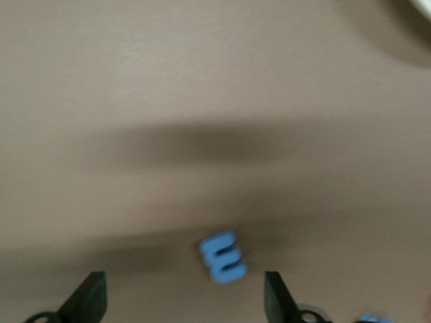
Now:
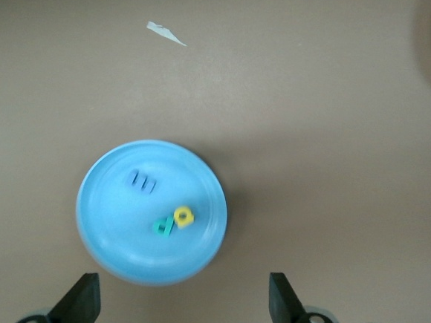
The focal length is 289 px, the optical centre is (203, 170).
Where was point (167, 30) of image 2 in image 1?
out of view
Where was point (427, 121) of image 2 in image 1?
[328, 87]
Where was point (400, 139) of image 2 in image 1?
[274, 118]
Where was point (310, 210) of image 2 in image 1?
[92, 235]
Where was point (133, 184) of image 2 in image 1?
out of view
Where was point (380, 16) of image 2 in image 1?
out of view
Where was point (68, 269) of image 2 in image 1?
out of view
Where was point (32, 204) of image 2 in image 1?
out of view
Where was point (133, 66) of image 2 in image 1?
out of view
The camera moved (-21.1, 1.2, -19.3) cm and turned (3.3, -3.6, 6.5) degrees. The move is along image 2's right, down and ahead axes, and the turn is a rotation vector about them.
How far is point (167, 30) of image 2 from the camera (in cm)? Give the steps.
Same point in image 1: out of view, so can't triangulate
Depth by eye ≈ 36.2 cm
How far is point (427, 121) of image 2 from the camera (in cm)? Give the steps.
Same point in image 1: (328, 87)
Lens distortion: small
With the camera's turn undone = (328, 87) rotated by (-3.3, 3.6, -6.5) degrees = (338, 88)
Shift in x = 338 - 427 = -89 px
Pixels from centre = 338 - 203 = 135 px
Depth = (focal length · move right - pixels from centre · move ahead) / shift = (289 · (-21.1) - 135 · (-19.3)) / (-89) = (-6097.9 - (-2605.5)) / (-89) = -3492.4 / (-89) = 39.2 cm
